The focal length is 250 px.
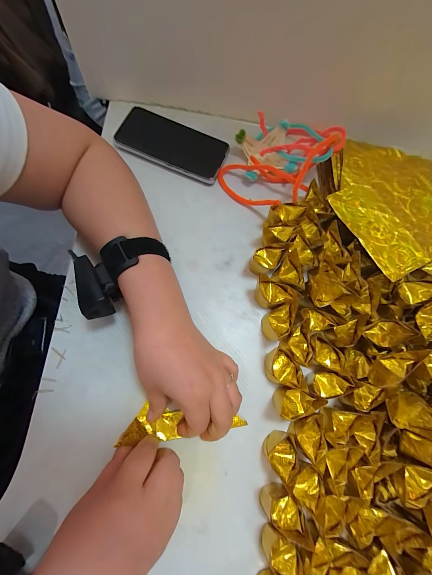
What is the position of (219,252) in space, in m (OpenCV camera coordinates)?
(0.005, -0.048, 0.355)

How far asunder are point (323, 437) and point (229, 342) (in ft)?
0.499

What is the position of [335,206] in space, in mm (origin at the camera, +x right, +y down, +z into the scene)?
(164, -109, 348)

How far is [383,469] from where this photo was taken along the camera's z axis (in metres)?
0.263

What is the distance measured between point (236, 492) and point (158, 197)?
395mm

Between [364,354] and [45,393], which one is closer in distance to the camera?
[45,393]

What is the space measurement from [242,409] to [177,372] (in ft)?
0.379

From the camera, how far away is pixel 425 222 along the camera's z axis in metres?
0.358

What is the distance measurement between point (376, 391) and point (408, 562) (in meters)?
0.168

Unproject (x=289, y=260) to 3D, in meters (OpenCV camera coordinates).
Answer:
(0.099, -0.035, 0.336)

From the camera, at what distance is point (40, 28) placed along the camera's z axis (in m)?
0.682

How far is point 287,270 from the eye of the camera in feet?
1.118

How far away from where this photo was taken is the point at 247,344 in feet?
1.052

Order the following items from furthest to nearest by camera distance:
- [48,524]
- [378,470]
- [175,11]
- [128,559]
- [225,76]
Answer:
[225,76], [378,470], [48,524], [175,11], [128,559]

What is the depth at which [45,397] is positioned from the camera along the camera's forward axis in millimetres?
279

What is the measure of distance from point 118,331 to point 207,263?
14.6 centimetres

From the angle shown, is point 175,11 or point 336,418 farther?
point 336,418

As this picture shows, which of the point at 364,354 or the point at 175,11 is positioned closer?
the point at 175,11

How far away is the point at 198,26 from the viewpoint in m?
0.211

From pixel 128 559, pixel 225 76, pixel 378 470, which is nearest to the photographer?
pixel 128 559

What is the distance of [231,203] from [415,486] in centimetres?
40.3

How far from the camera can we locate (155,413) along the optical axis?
0.273m

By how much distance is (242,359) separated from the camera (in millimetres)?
314
